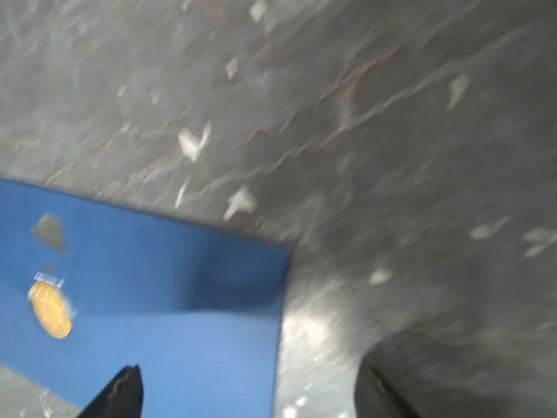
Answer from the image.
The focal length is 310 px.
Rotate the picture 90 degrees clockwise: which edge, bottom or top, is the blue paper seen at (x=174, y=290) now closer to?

top

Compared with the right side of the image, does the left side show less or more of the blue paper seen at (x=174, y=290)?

more

